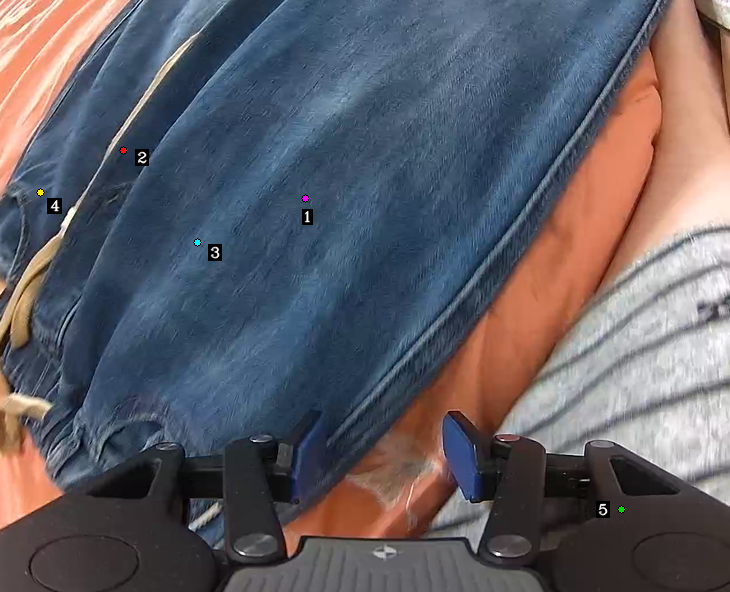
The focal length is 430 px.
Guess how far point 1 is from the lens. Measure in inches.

7.3

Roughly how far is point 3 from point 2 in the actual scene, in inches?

4.5

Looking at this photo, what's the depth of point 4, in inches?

10.9

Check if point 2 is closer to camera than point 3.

No.

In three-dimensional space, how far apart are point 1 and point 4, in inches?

10.6

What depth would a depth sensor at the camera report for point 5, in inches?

2.3

